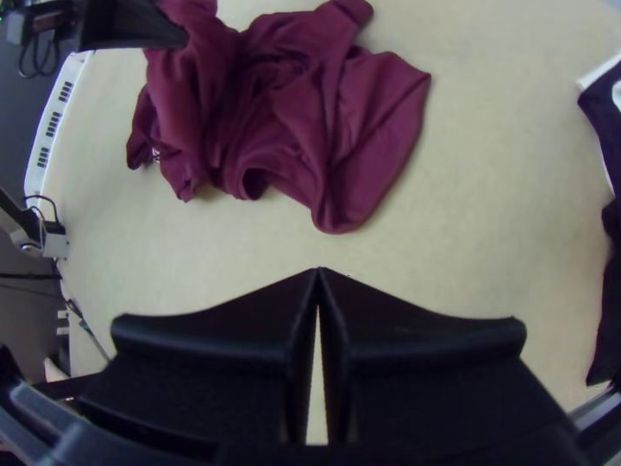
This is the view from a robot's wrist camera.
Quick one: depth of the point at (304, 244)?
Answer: Close to 26.3 centimetres.
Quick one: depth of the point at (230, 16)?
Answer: Close to 32.1 centimetres.
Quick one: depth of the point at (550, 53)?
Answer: Close to 17.0 centimetres.
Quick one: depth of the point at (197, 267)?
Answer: Close to 31.3 centimetres.
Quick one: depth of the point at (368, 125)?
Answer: Close to 23.3 centimetres.
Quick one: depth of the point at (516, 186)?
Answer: Close to 19.3 centimetres.
